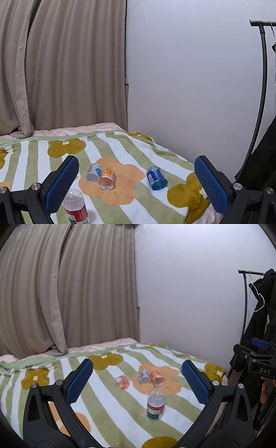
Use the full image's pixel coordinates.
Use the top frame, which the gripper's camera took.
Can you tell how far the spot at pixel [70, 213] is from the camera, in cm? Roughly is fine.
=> 24
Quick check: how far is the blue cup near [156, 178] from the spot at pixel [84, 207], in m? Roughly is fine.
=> 0.29
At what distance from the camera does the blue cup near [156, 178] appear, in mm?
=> 472
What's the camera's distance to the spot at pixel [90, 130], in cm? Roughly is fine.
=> 109
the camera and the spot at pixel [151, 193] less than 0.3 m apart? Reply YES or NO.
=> NO.
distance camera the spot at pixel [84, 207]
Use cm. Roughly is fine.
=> 26
